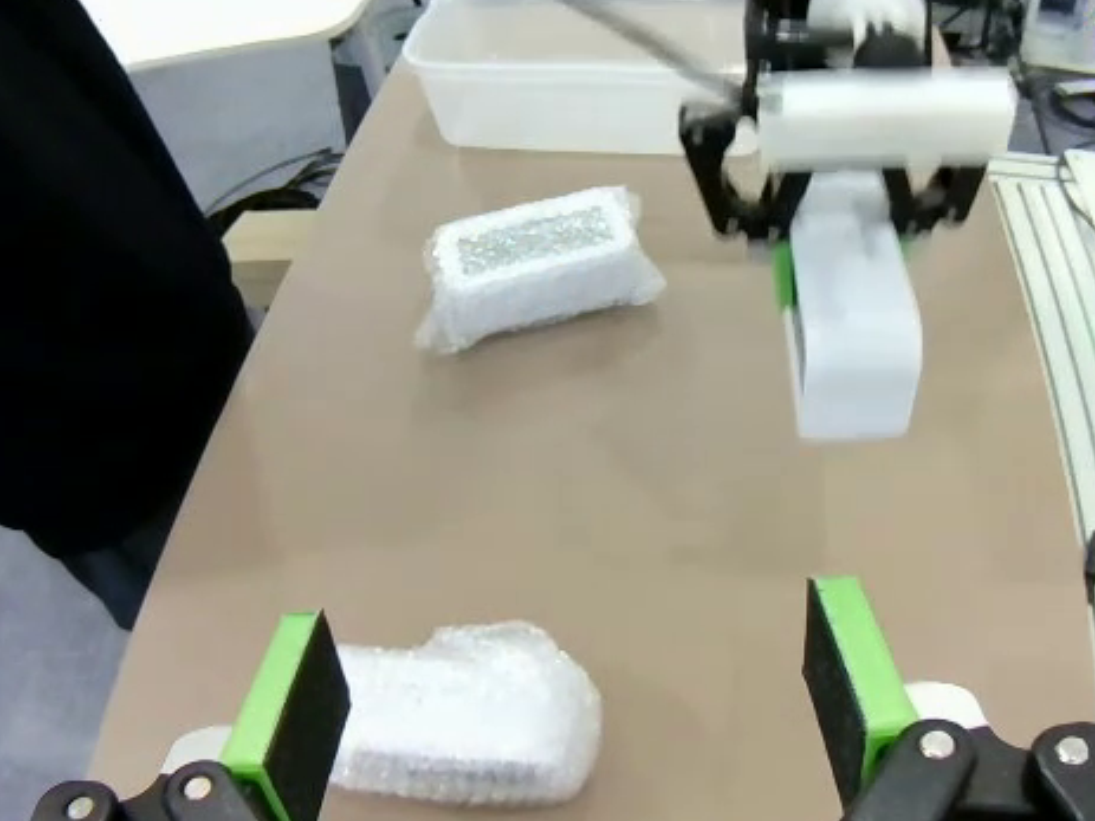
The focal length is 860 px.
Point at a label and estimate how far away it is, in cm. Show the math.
Pixel: (535, 263)
Edge pixels: (431, 293), (640, 239)
Size in pixels = sqrt((640 - 431)**2 + (293 - 239)**2) = 216 px
Actual size ~ 15.0 cm
Depth = focal length * actual size / size in pixels = 860 * 15.0 / 216 = 59.7 cm
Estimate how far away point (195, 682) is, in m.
0.471
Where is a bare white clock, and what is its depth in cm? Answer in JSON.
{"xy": [854, 327], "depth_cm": 32.5}
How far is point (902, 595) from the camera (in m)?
0.471
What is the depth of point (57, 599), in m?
1.550
